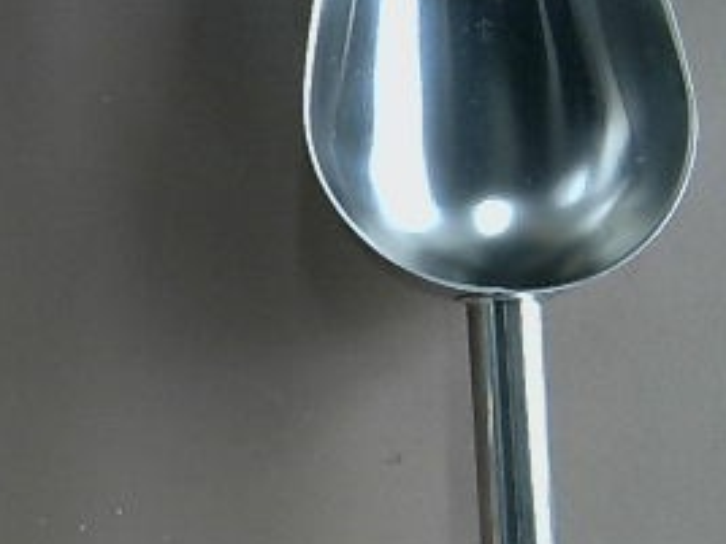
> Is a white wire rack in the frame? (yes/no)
no
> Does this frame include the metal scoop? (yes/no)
yes
